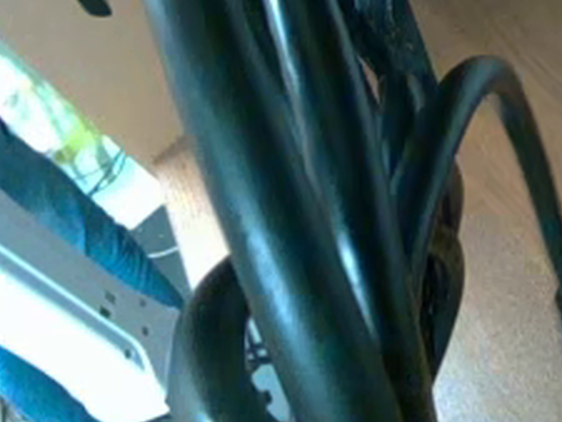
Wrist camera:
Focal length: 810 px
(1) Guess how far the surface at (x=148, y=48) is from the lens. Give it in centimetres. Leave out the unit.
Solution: 99.3
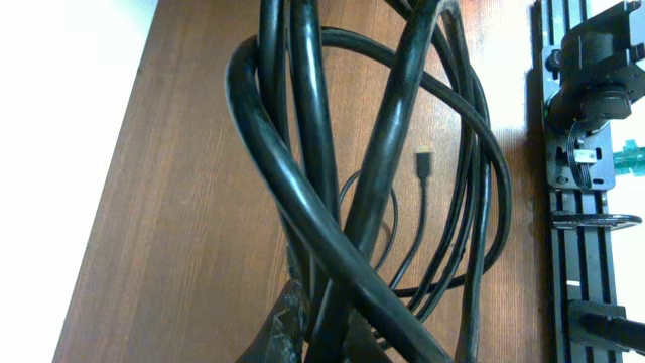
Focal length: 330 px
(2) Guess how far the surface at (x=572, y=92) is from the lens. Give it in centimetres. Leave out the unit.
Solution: 33.1
